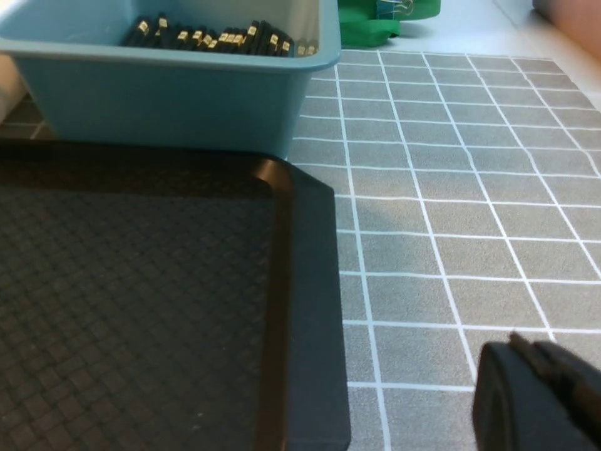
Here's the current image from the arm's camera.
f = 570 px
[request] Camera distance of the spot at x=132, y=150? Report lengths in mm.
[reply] Around 411 millimeters.
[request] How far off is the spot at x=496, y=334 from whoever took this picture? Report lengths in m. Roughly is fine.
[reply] Its depth is about 0.32 meters.
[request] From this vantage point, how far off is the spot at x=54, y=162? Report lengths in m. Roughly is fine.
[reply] It's about 0.41 meters away.
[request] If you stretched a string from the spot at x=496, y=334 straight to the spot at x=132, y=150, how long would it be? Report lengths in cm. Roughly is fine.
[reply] Roughly 27 centimeters in a straight line.
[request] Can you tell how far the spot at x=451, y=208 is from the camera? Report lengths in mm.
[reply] Somewhere near 416 millimeters.
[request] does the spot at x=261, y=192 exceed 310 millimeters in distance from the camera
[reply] yes
